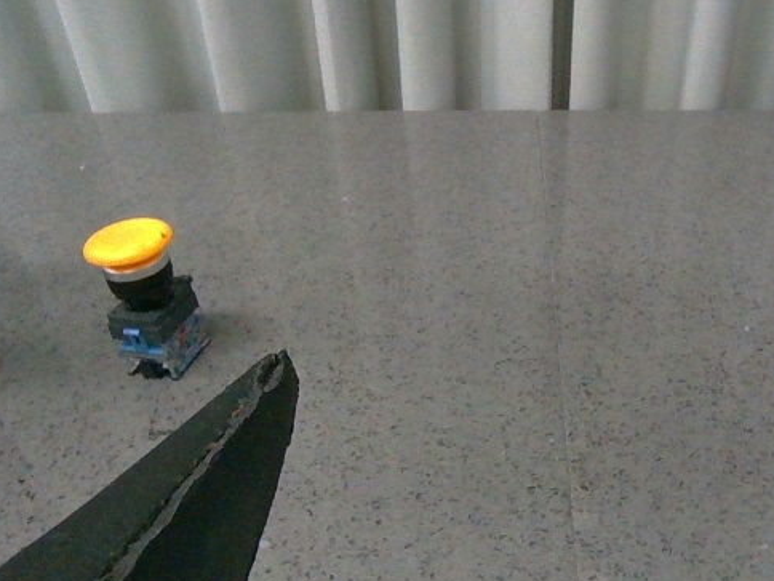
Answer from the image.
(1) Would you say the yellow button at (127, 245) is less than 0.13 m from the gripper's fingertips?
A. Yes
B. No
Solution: B. No
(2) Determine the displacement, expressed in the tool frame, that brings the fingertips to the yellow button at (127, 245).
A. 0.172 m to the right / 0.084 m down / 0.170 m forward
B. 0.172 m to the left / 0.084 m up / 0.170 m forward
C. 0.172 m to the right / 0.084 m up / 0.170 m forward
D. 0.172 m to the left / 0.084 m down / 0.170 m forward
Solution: D. 0.172 m to the left / 0.084 m down / 0.170 m forward
